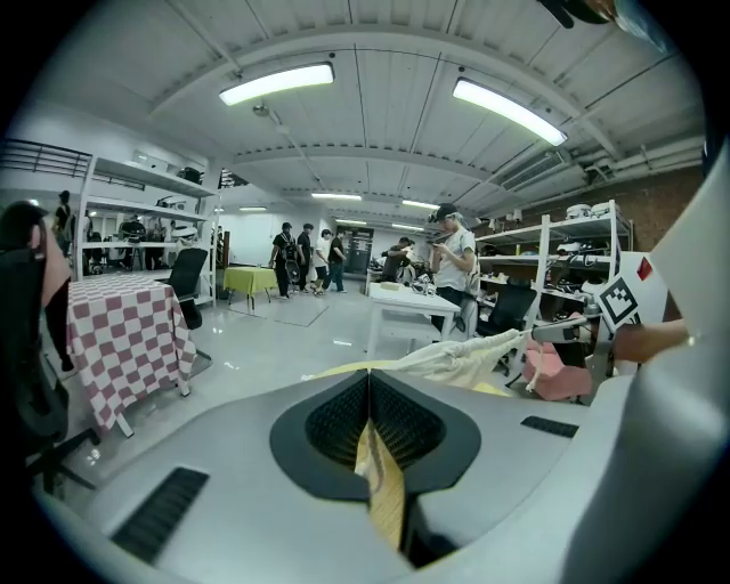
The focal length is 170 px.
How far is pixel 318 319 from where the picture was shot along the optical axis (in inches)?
106.14

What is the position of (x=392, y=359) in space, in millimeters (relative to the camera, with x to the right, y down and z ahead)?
(298, 809, 1816)

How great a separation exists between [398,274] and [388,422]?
9.893ft

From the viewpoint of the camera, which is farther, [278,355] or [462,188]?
[462,188]

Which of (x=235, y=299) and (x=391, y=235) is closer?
(x=235, y=299)

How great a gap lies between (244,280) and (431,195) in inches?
181.97

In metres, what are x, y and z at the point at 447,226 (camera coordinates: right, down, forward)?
(0.784, -0.584, 1.517)

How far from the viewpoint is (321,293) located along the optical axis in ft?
14.484

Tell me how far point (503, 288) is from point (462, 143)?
2209mm

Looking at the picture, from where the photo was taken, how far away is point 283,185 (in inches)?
167.46

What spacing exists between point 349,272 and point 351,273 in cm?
8.4

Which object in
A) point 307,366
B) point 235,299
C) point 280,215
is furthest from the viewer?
point 280,215

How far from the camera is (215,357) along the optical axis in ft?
4.187

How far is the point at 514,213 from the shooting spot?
2314mm

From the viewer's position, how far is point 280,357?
1.562 m

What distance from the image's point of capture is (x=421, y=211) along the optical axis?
16.242ft

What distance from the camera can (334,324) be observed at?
260.6cm
